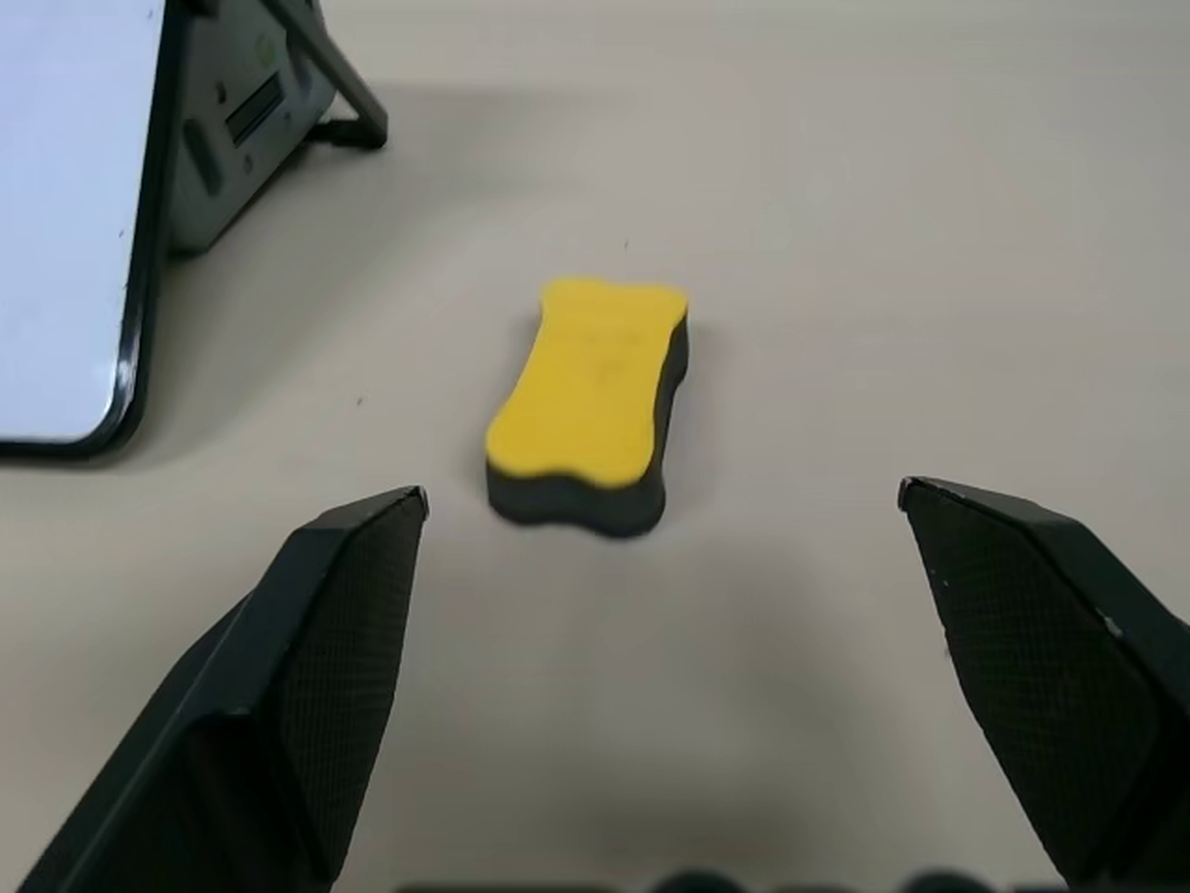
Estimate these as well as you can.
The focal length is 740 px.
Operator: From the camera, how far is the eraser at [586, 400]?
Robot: Its depth is about 6.0in.
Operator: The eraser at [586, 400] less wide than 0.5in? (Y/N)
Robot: N
